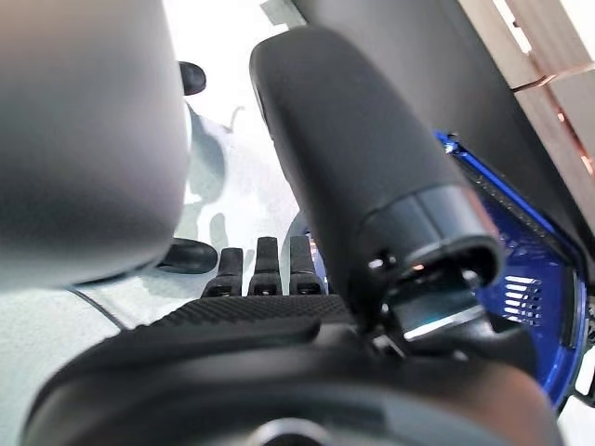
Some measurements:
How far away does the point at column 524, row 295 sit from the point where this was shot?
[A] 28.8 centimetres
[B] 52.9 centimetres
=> [B] 52.9 centimetres
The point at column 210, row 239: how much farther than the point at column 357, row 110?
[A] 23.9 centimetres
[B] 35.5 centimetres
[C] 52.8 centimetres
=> [C] 52.8 centimetres
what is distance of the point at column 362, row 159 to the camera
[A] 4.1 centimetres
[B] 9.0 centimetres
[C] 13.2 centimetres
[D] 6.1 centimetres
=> [D] 6.1 centimetres
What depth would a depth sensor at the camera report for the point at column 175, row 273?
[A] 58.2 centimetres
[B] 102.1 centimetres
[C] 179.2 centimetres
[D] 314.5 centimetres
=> [A] 58.2 centimetres
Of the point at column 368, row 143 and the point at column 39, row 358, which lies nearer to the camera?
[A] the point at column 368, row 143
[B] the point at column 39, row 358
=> [A] the point at column 368, row 143
